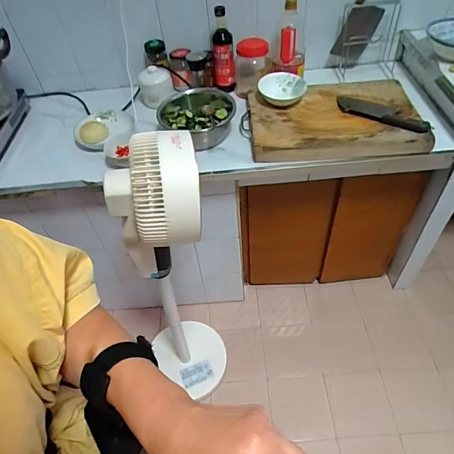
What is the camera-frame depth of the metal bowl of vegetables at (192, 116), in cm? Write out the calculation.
Edges: (156, 112), (236, 112)
Physical span across the line of sight ~ 21.5 cm
Apparent span = 236 - 156 = 80 px
Focal length ~ 370 px
Distance = focal length * physical span / apparent span = 370 * 21.5 / 80 = 99.4 cm
